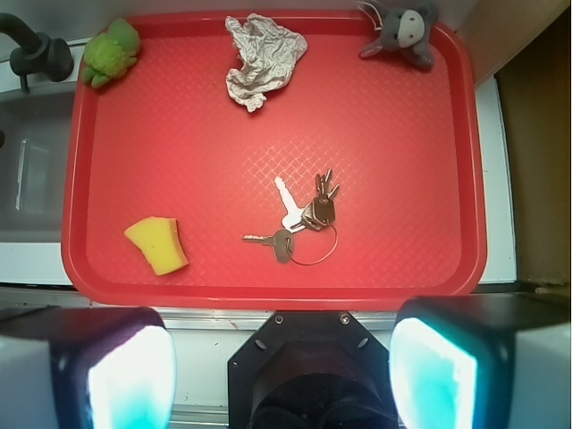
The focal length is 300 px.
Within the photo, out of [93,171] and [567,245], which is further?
[93,171]

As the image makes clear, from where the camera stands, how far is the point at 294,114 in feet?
1.003

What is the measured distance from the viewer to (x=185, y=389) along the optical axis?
0.285m

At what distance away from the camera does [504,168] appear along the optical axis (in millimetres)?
299

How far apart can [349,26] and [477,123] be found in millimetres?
170

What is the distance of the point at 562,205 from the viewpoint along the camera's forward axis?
0.235 m

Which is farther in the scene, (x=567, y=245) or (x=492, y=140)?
(x=492, y=140)

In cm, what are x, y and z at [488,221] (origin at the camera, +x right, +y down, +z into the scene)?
(22.6, 0.3, 29.5)

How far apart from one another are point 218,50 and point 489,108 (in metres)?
0.304

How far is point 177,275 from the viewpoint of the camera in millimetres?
294

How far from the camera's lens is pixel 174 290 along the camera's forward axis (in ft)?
0.947

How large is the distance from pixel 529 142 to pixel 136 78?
0.416 metres

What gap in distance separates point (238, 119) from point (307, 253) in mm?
156

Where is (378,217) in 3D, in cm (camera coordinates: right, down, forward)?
(10.7, -0.1, 29.5)

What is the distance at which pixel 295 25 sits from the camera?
12.02 inches

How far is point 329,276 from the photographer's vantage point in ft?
0.956

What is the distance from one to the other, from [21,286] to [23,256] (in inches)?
1.33

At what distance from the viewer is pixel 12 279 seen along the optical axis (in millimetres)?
301

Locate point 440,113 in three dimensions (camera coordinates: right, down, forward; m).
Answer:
(0.179, -0.112, 0.303)

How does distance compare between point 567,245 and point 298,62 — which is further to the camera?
point 298,62

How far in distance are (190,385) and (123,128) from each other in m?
0.276
